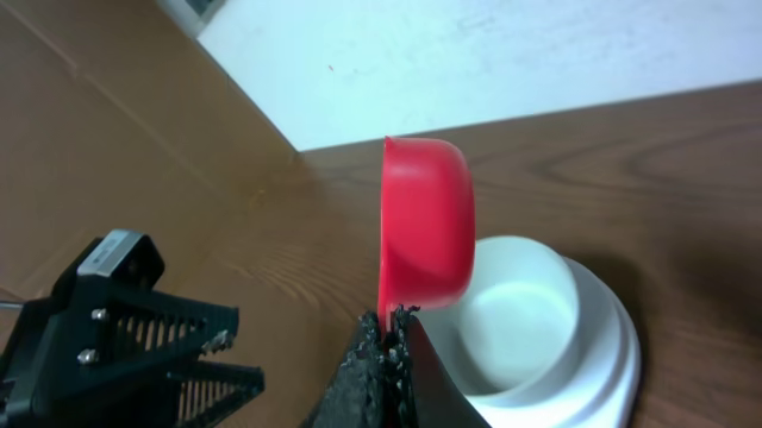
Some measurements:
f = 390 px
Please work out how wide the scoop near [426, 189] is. About 1.0 inches.
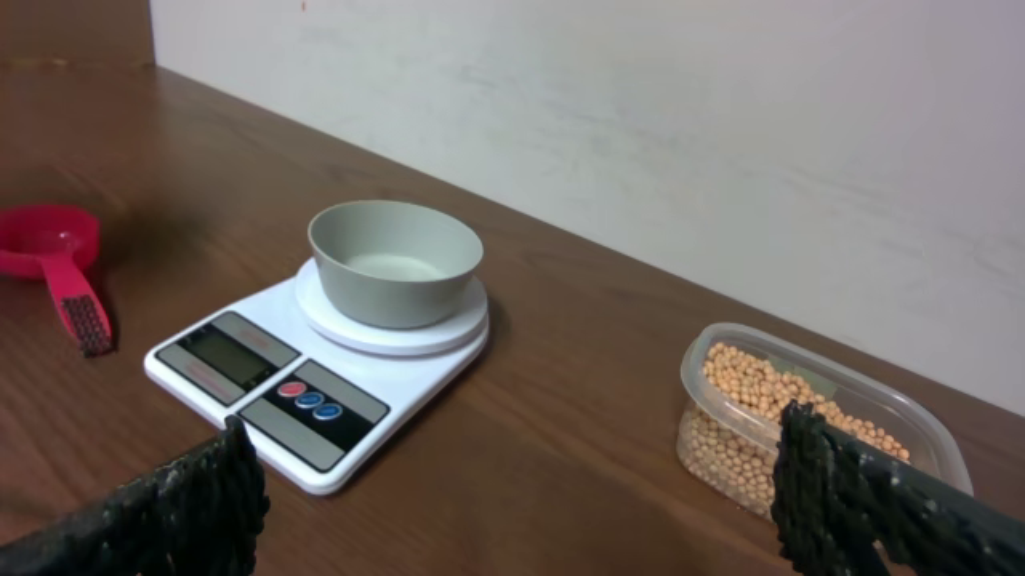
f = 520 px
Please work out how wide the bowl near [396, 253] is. About 4.3 inches.
